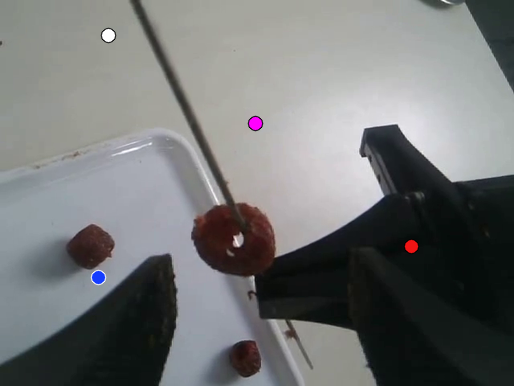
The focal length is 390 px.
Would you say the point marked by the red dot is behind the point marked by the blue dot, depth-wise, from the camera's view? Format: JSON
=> {"value": false}
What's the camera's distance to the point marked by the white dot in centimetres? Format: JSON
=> {"value_cm": 33.3}
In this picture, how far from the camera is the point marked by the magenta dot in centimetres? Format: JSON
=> {"value_cm": 38.6}
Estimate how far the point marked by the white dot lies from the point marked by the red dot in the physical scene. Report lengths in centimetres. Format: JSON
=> {"value_cm": 29.6}
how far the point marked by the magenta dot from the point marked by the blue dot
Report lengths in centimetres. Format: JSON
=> {"value_cm": 19.6}
